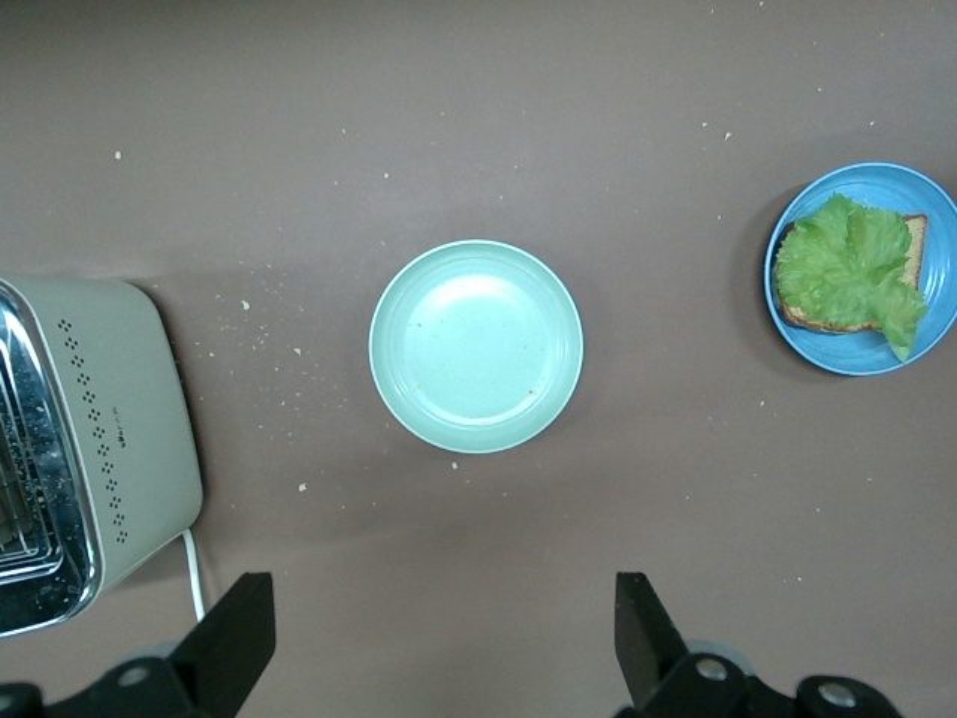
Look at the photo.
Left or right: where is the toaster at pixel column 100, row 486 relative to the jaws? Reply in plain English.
Horizontally, the toaster at pixel column 100, row 486 is offset from the gripper to the left.
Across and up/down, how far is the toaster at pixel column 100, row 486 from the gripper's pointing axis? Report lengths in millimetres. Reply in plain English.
The sideways and vertical offset from the gripper's axis to the toaster at pixel column 100, row 486 is 260 millimeters to the left and 44 millimeters down.
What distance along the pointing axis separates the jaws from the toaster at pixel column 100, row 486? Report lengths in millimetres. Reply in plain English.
Only counting the approach direction, the toaster at pixel column 100, row 486 is forward of the fingertip plane by 237 millimeters.
